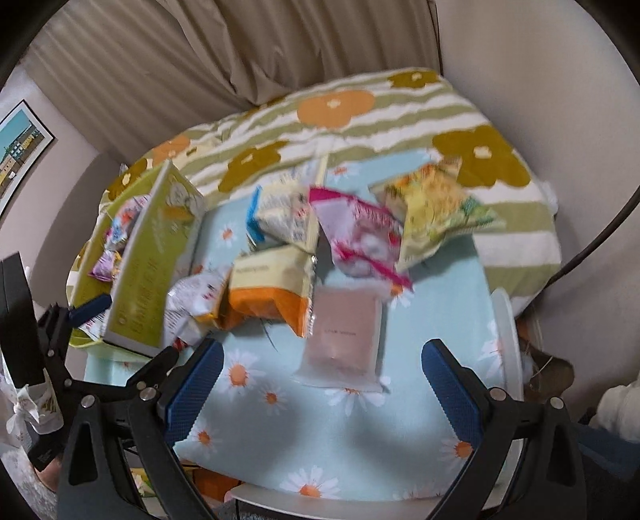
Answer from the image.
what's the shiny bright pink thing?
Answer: it's a sealed snack or candy packet.
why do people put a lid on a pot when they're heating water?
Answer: the lid traps heat and steam, so the water boils faster.
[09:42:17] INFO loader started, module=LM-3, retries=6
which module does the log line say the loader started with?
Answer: the log line gives the module as LM-3.
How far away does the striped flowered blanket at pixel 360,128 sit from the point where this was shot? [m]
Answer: 0.636m
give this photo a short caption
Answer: snack packets on a floral table
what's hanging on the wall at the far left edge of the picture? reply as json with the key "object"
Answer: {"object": "framed picture"}
